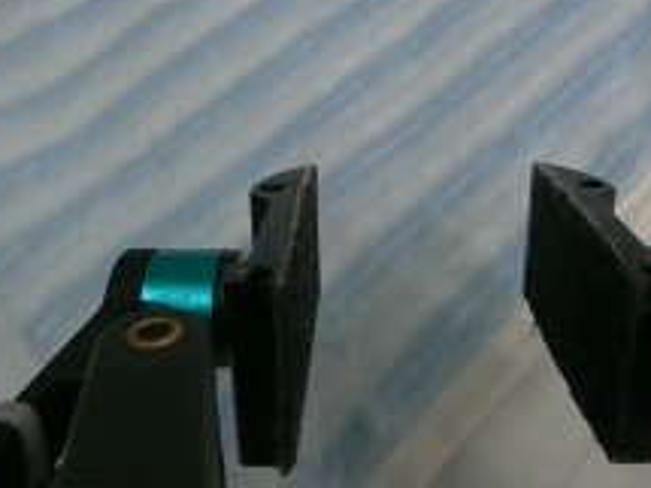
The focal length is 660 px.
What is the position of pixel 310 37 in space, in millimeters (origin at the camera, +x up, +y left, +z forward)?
(54, 4, 168)

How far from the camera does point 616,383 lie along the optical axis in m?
0.07

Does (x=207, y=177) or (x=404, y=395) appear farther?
(x=207, y=177)

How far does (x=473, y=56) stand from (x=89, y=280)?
0.341 ft

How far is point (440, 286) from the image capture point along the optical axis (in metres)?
0.13

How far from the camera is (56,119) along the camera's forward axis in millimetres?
166

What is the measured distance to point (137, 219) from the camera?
14.8 centimetres

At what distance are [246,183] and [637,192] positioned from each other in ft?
0.28

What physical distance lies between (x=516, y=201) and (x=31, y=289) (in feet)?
0.34

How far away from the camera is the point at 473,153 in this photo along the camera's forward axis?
0.15m

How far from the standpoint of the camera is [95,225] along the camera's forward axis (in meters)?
0.15

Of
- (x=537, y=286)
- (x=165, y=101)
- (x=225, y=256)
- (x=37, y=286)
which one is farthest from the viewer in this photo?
(x=165, y=101)

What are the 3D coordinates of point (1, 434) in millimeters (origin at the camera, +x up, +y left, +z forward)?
(-18, 31, 66)

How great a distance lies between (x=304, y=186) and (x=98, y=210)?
0.234 feet

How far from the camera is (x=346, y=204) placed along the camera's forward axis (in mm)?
142

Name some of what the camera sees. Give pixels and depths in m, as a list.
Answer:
- towel (322, 28): 0.169 m

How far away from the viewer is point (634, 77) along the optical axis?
15.4cm

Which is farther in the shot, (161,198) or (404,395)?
(161,198)
